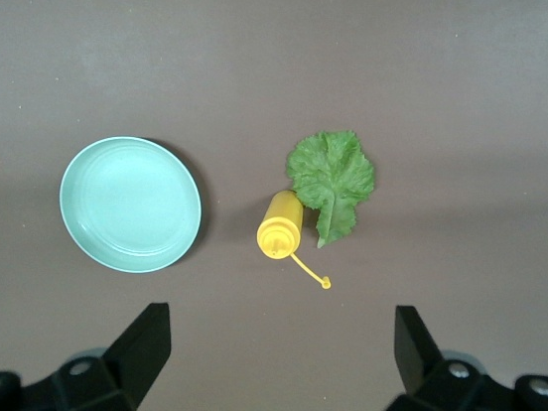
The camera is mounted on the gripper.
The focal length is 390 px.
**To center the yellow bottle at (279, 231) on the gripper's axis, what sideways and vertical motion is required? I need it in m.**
It's 0.021 meters to the left and 0.029 meters down in the gripper's frame.

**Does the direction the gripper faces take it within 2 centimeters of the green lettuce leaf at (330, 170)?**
no

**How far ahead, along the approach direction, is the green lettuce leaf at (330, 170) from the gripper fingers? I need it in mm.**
Still 374 millimeters.

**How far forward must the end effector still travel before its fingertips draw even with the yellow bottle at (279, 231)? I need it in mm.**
243 millimeters from the fingertips.

